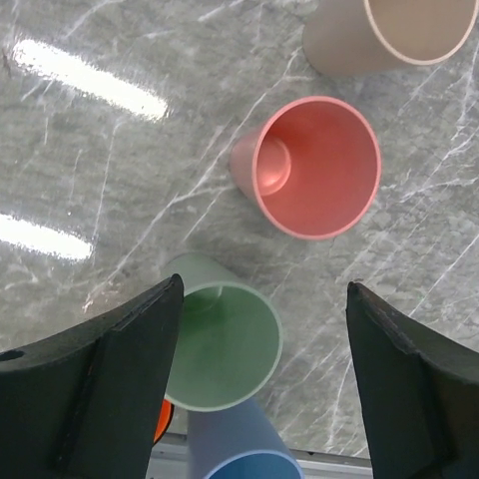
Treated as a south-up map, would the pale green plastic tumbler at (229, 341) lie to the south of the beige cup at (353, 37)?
no
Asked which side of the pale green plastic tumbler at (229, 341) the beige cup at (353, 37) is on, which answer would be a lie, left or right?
left
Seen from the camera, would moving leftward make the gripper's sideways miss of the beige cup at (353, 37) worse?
yes
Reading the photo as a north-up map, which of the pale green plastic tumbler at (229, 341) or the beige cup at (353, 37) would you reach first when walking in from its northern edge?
the beige cup
